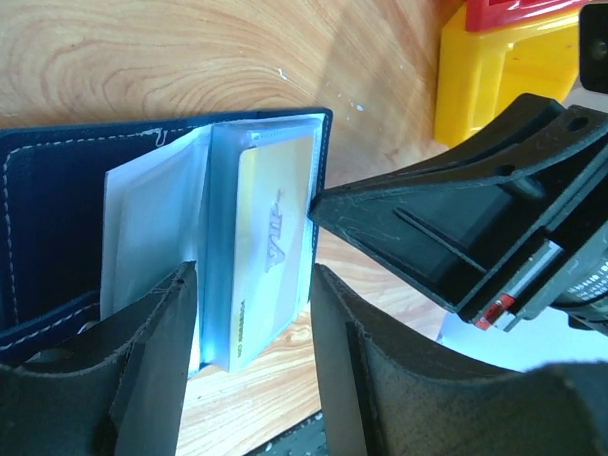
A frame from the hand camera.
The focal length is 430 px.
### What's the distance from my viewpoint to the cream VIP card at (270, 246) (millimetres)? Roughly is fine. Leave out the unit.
166

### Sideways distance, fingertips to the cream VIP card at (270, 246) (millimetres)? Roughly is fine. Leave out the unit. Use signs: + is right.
+7

